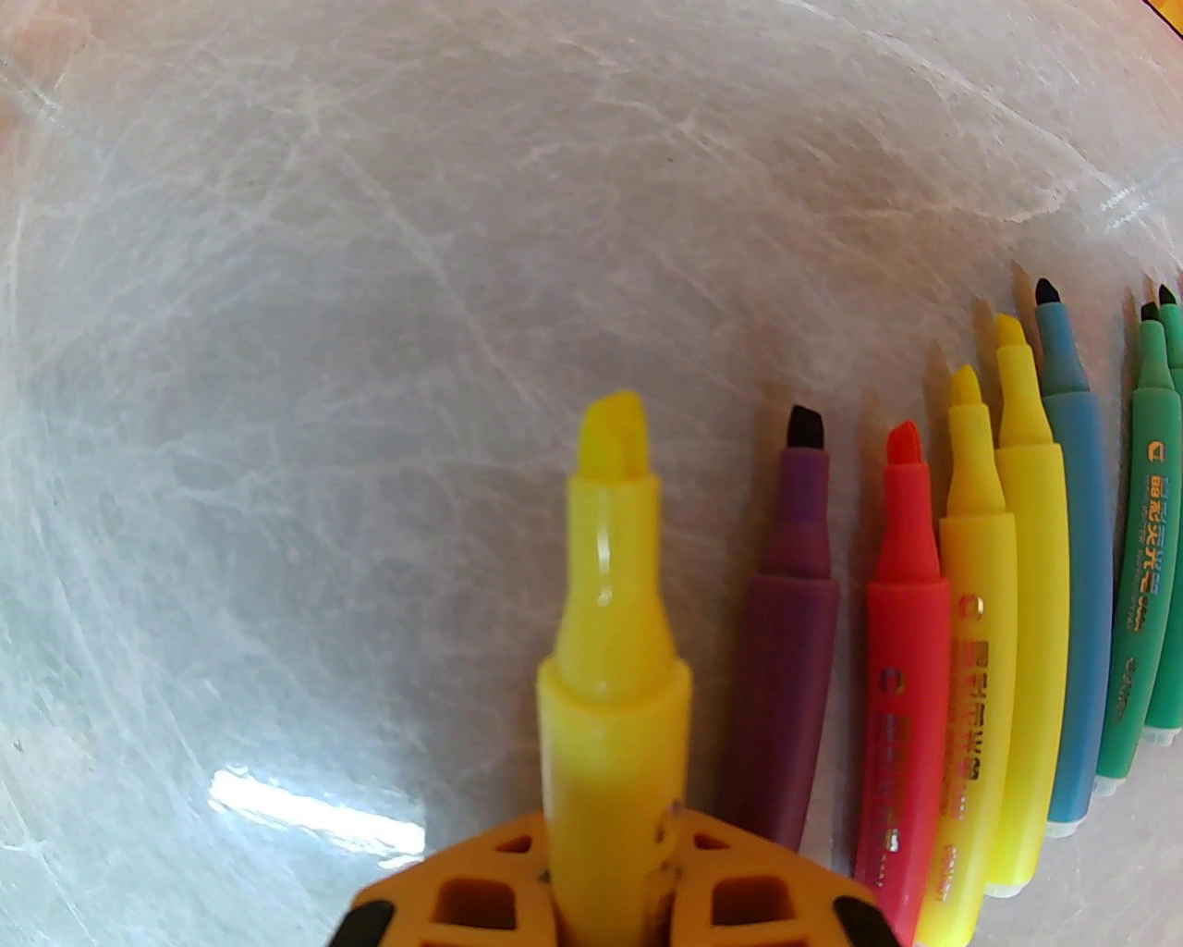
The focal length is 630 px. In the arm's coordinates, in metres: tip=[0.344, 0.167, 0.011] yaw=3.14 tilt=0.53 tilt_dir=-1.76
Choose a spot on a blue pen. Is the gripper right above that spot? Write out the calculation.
Blue pen: pixel (1074, 412)
Where the gripper would land: (610, 819)
Gap right in the image ≈ 0.091 m
Gap up in the image ≈ 0.067 m
Image right, in the arm's axes = (cos(yaw), sin(yaw)) = (cos(3.14), sin(3.14)) = (-1.000, 0.002)
Image up, in the arm's axes = (-sin(yaw), cos(yaw)) = (-0.002, -1.000)
Move = gap right * image right + gap up * image up = 0.091 * (-1.000, 0.002) + 0.067 * (-0.002, -1.000) = (-0.091, -0.067) m
Target = tip + move = (0.344, 0.167) + (-0.091, -0.067) = (0.253, 0.100) m
Length of the move = sqrt((-0.091)^2 + (-0.067)^2) = 0.113 m
Lined up (within 0.02 m)? 0.113 >= 0.02, so no
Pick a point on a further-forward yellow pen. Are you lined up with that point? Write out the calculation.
Further-forward yellow pen: pixel (1029, 455)
Where the gripper would land: (610, 819)
Gap right in the image ≈ 0.076 m
Gap up in the image ≈ 0.058 m
Image right, in the arm's axes = (cos(yaw), sin(yaw)) = (cos(3.14), sin(3.14)) = (-1.000, 0.002)
Image up, in the arm's axes = (-sin(yaw), cos(yaw)) = (-0.002, -1.000)
Move = gap right * image right + gap up * image up = 0.076 * (-1.000, 0.002) + 0.058 * (-0.002, -1.000) = (-0.076, -0.058) m
Target = tip + move = (0.344, 0.167) + (-0.076, -0.058) = (0.268, 0.109) m
Length of the move = sqrt((-0.076)^2 + (-0.058)^2) = 0.096 m
Lined up (within 0.02 m)? 0.096 >= 0.02, so no
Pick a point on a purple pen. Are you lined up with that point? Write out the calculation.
Purple pen: pixel (790, 607)
Where the gripper would land: (610, 819)
Gap right in the image ≈ 0.026 m
Gap up in the image ≈ 0.034 m
Image right, in the arm's axes = (cos(yaw), sin(yaw)) = (cos(3.14), sin(3.14)) = (-1.000, 0.002)
Image up, in the arm's axes = (-sin(yaw), cos(yaw)) = (-0.002, -1.000)
Move = gap right * image right + gap up * image up = 0.026 * (-1.000, 0.002) + 0.034 * (-0.002, -1.000) = (-0.026, -0.034) m
Target = tip + move = (0.344, 0.167) + (-0.026, -0.034) = (0.318, 0.133) m
Length of the move = sqrt((-0.026)^2 + (-0.034)^2) = 0.043 m
Lined up (within 0.02 m)? 0.043 >= 0.02, so no
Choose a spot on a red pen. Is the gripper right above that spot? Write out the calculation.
Red pen: pixel (909, 633)
Where the gripper would land: (610, 819)
Gap right in the image ≈ 0.047 m
Gap up in the image ≈ 0.029 m
Image right, in the arm's axes = (cos(yaw), sin(yaw)) = (cos(3.14), sin(3.14)) = (-1.000, 0.002)
Image up, in the arm's axes = (-sin(yaw), cos(yaw)) = (-0.002, -1.000)
Move = gap right * image right + gap up * image up = 0.047 * (-1.000, 0.002) + 0.029 * (-0.002, -1.000) = (-0.047, -0.029) m
Target = tip + move = (0.344, 0.167) + (-0.047, -0.029) = (0.297, 0.138) m
Length of the move = sqrt((-0.047)^2 + (-0.029)^2) = 0.055 m
Lined up (within 0.02 m)? 0.055 >= 0.02, so no
